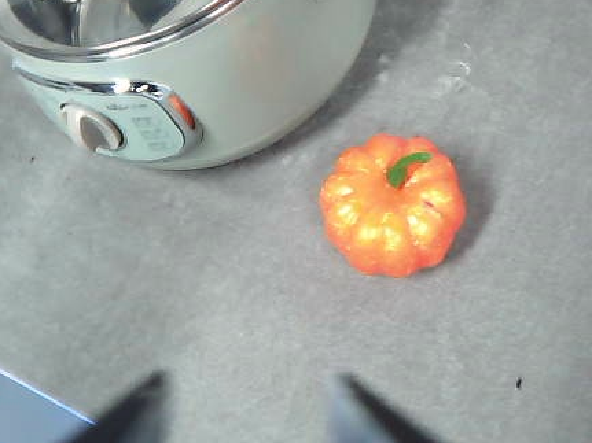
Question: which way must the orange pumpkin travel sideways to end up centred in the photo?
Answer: Left

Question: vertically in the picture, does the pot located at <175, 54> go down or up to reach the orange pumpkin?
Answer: Down

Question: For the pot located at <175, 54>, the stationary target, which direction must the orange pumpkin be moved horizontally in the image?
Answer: Left

